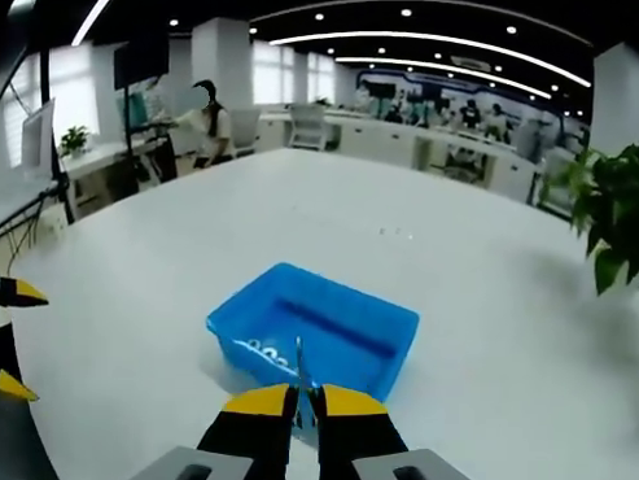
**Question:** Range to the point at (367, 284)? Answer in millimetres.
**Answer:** 367 mm

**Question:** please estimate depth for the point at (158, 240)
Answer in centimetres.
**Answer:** 45 cm

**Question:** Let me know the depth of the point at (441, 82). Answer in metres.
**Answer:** 4.59 m

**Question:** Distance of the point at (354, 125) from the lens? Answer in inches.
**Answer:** 102 in

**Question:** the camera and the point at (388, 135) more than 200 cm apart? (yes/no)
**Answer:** Yes

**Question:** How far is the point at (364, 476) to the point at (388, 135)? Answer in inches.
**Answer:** 107 in

